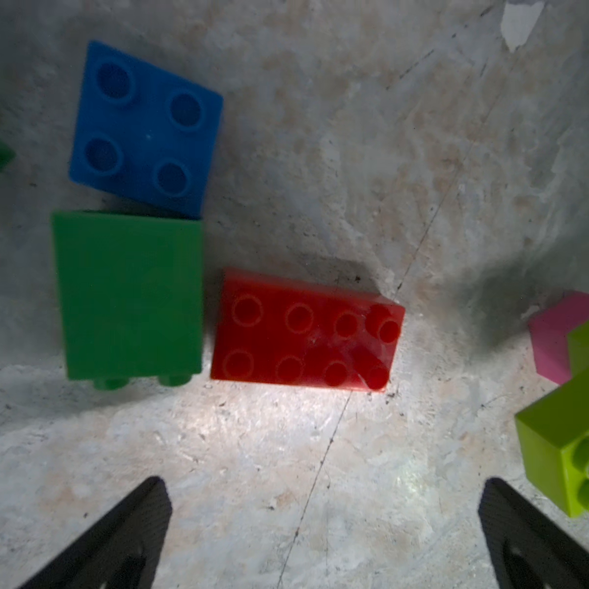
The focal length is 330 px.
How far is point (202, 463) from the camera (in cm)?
13.0
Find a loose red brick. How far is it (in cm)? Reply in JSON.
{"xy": [307, 337], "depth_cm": 10.9}
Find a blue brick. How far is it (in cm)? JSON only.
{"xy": [147, 132], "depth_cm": 8.4}
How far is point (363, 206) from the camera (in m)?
0.124
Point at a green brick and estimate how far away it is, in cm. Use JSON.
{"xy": [129, 295], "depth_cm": 8.1}
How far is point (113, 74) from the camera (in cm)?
7.9
